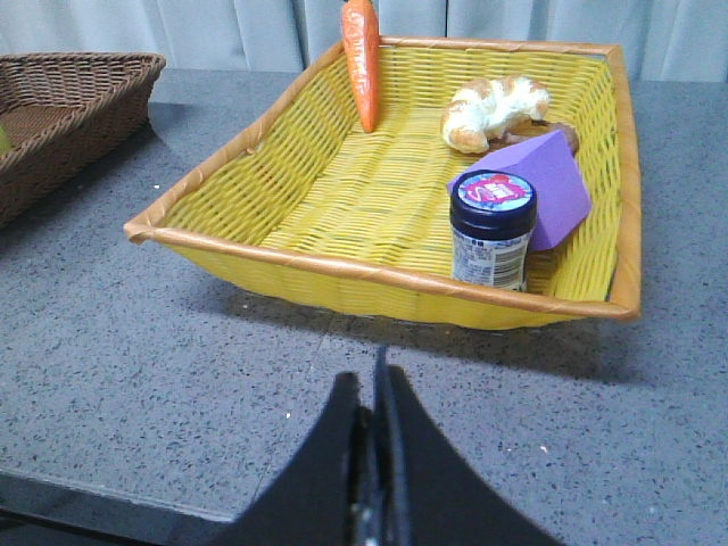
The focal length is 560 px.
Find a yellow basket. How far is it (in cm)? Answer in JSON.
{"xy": [312, 211], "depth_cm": 46.3}
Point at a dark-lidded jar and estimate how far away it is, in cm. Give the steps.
Position in the image: (491, 201)
Opposite edges: (451, 222), (530, 235)
Size in pixels = √((530 - 451)² + (235 - 222)²) = 80 px
Actual size ≈ 4.4 cm
Distance from the camera = focal length × actual size / size in pixels = 560 × 4.4 / 80 = 30.8 cm
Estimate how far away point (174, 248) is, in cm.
33.8
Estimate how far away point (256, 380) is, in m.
0.327
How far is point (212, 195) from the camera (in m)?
0.401
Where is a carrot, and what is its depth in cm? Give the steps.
Position in the image: (360, 23)
Opposite edges: (349, 67), (377, 64)
Size in pixels = √((377 - 349)² + (67 - 64)²) = 28 px
Actual size ≈ 2.9 cm
Distance from the camera = focal length × actual size / size in pixels = 560 × 2.9 / 28 = 58.0 cm
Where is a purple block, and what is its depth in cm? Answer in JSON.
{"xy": [542, 159], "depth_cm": 35.5}
